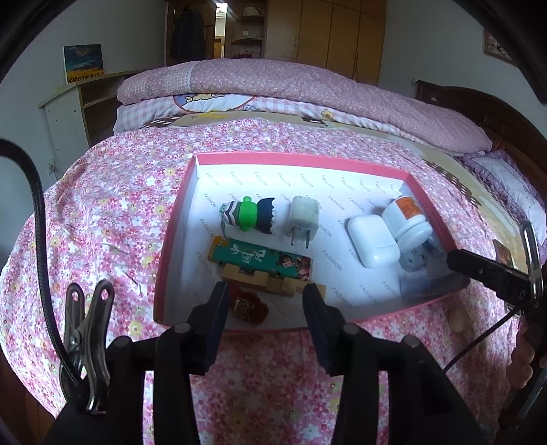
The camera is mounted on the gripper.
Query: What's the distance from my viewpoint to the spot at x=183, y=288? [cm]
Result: 14.2 centimetres
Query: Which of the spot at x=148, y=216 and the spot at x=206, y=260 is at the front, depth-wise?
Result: the spot at x=206, y=260
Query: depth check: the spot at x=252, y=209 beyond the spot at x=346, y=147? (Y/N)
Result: N
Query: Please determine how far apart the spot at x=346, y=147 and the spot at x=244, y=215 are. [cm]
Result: 34.4 centimetres
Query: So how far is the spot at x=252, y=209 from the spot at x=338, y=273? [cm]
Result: 8.9 centimetres
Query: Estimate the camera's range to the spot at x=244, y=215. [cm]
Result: 17.3 centimetres
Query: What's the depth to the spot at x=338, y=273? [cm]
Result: 16.7 centimetres
